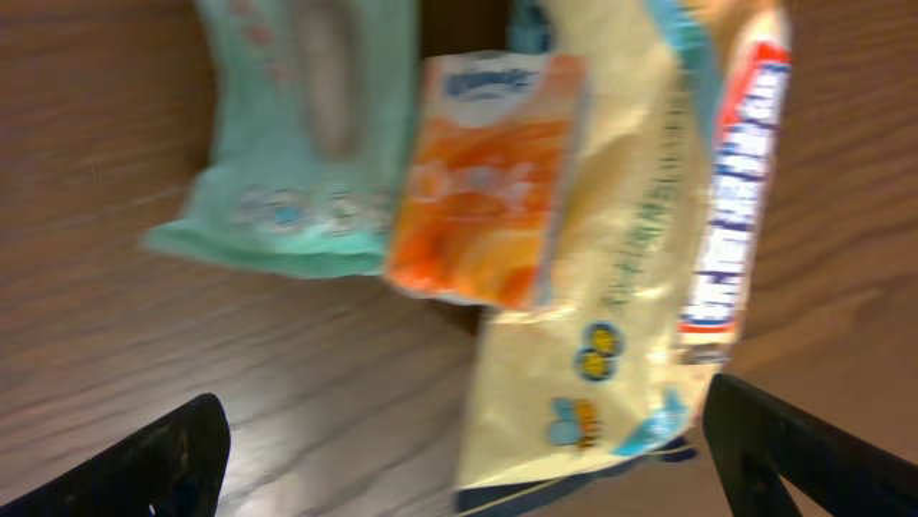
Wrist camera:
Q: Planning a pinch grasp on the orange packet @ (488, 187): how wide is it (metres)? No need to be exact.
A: Maybe 0.04m.
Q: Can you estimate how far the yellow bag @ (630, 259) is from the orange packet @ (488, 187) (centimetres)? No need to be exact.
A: Roughly 5cm.
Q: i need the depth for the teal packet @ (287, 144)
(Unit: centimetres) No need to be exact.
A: That's 13cm.
